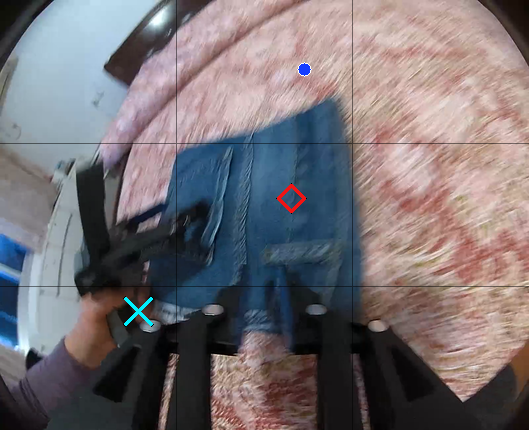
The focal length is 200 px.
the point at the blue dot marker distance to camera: 24 centimetres.
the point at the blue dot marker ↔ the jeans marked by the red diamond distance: 23 centimetres.
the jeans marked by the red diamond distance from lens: 16 centimetres.
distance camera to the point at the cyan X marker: 18 centimetres.
